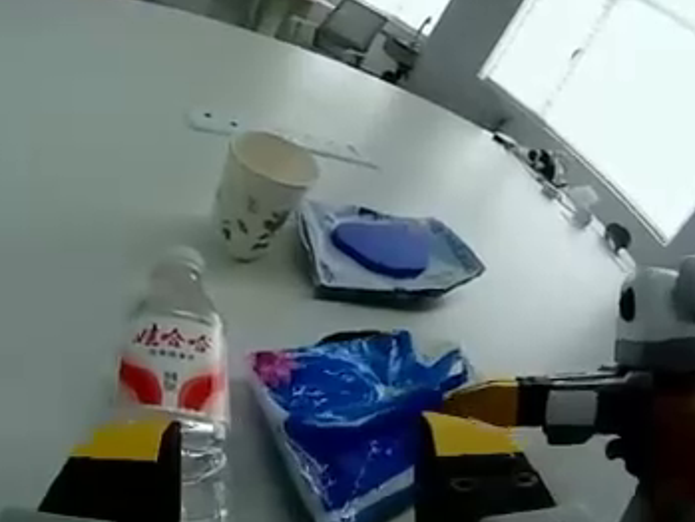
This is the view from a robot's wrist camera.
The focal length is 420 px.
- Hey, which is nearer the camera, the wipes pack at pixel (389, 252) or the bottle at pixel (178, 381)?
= bottle
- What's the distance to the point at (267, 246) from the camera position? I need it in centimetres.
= 31.9
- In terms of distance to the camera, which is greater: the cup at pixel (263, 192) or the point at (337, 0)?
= point at (337, 0)
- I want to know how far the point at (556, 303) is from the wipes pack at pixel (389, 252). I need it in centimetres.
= 36.7
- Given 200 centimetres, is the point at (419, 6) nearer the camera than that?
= no
